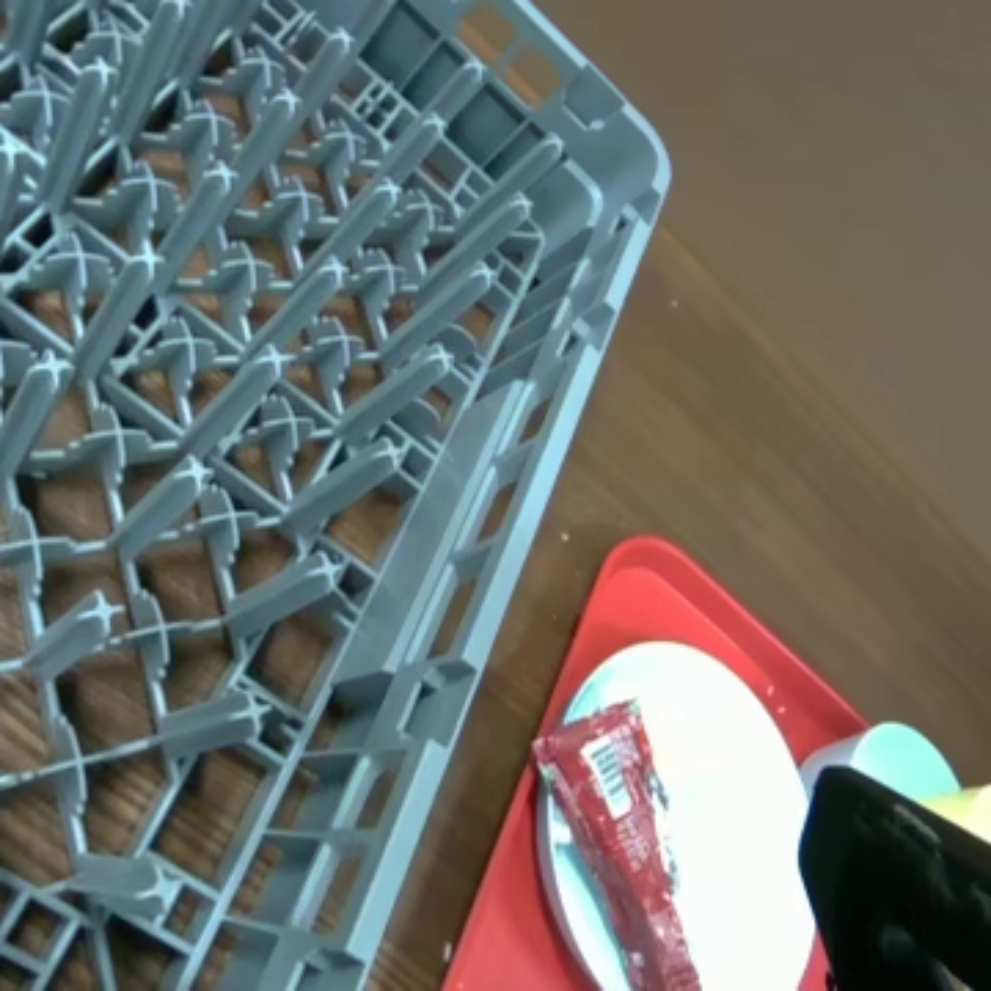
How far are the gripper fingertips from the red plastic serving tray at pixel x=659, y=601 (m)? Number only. 0.432
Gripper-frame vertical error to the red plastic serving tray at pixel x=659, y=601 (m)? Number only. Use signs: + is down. 0.198
